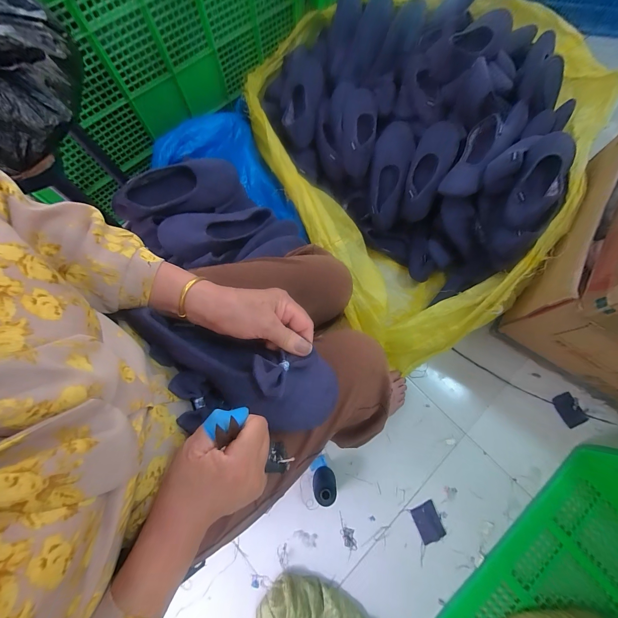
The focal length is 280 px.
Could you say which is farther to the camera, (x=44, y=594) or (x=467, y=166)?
(x=467, y=166)

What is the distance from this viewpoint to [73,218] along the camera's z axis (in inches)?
10.72

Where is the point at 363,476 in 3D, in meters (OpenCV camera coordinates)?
(0.140, 0.434, 0.726)

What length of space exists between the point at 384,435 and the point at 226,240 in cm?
64.7

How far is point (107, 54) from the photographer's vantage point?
647 mm

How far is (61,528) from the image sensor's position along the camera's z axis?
0.15 meters

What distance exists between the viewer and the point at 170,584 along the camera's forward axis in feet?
0.72

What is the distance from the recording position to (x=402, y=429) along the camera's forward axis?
769 millimetres

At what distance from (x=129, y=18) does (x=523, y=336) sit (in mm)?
1225

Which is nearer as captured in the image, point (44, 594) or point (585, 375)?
point (44, 594)

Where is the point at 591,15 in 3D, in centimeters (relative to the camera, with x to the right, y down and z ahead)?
(115.8, -120.1, 114.4)

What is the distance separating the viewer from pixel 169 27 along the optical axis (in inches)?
27.22

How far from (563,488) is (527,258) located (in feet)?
1.91

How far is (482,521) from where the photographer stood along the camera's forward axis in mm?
688

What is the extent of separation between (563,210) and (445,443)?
651 mm

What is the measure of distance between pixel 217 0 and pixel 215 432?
104.5 centimetres

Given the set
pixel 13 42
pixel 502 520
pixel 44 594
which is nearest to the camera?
pixel 44 594

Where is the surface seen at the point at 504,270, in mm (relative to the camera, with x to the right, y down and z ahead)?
(493, -98, 705)

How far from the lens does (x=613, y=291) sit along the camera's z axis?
484mm

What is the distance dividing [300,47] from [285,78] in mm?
100

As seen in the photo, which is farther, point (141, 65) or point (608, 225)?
point (141, 65)

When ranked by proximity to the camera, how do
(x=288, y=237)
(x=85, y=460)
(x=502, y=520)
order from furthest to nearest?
(x=502, y=520), (x=288, y=237), (x=85, y=460)

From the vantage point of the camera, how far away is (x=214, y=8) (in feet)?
2.41
